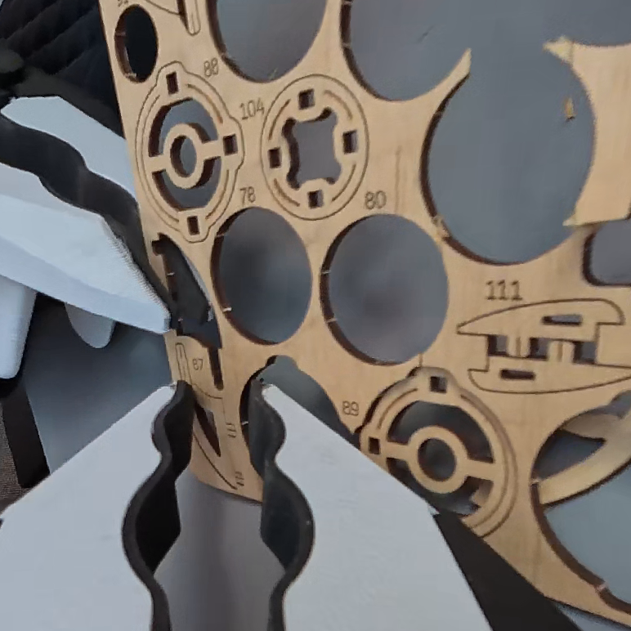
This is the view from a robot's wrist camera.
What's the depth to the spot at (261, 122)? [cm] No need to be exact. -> 12 cm
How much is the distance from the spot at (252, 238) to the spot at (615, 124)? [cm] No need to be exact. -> 10 cm
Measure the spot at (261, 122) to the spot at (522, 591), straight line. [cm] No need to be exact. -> 8 cm
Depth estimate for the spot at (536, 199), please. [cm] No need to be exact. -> 13 cm
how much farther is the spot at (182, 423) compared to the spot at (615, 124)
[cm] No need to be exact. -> 4 cm
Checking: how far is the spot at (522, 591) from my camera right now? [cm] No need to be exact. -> 8 cm
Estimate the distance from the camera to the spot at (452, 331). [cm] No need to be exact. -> 11 cm
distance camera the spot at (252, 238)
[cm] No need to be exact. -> 18 cm
